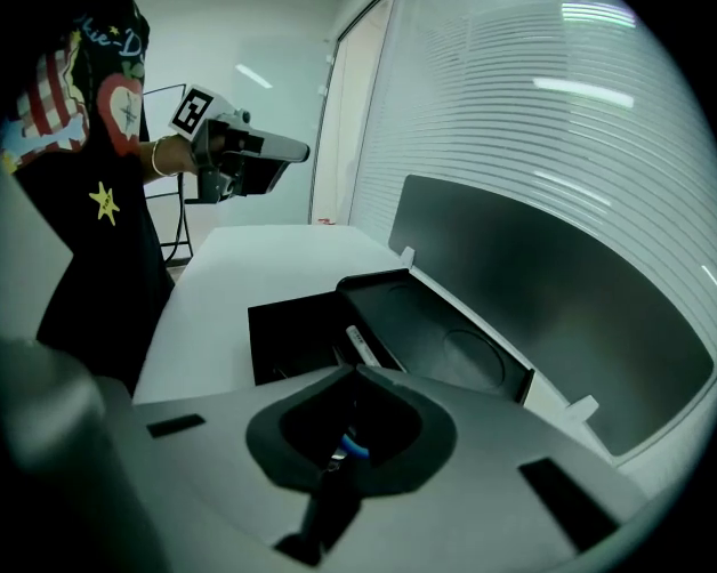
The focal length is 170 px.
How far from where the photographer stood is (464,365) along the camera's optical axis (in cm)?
15.4

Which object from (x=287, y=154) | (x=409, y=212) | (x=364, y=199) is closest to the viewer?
(x=287, y=154)

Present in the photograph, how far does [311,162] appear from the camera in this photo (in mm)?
1297

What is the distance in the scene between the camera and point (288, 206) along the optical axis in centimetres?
144.3

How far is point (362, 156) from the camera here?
665mm

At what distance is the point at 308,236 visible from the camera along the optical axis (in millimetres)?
577

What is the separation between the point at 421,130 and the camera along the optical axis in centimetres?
39.3

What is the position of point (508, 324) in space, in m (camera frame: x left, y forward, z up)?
(-0.292, 0.270, -0.076)

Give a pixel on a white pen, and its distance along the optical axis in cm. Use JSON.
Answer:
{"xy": [359, 341], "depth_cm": 19.0}

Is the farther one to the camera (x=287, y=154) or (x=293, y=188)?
(x=293, y=188)

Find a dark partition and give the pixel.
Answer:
(539,303)

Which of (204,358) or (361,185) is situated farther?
(361,185)

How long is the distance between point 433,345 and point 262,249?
0.473 m

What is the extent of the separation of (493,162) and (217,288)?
2.074 feet

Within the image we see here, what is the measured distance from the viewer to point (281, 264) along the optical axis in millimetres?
389

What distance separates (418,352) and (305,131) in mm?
1754

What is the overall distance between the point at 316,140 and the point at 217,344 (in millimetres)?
1696

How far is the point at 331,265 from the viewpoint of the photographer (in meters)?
0.426

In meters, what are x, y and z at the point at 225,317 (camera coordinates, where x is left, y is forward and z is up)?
(0.208, 0.228, -0.051)
